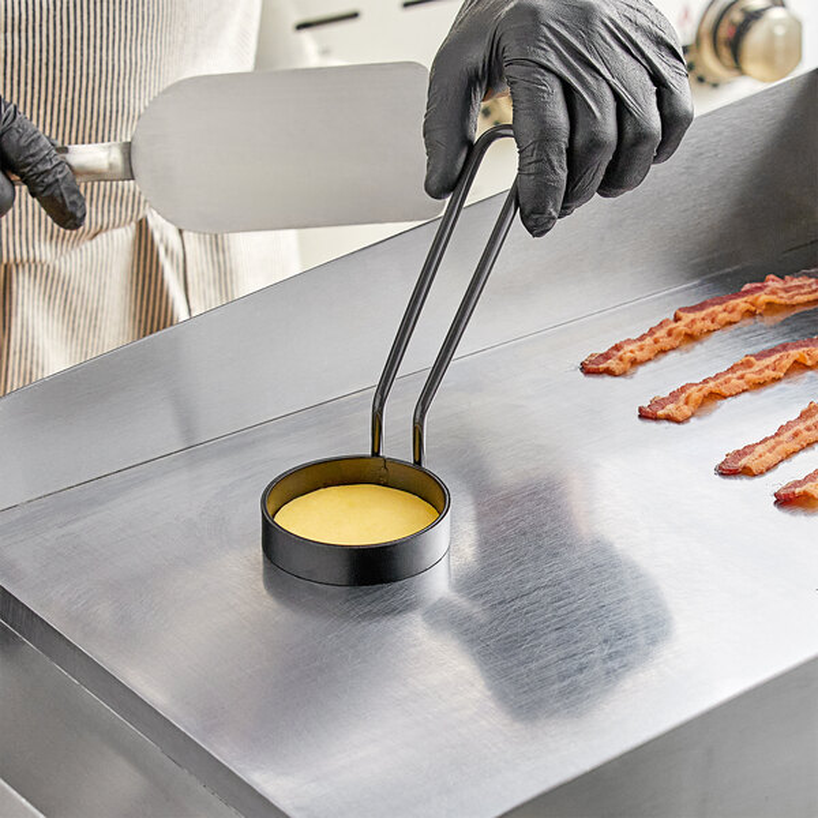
| the metal spatula at column 277, row 150 width estimate | 8.0 centimetres |
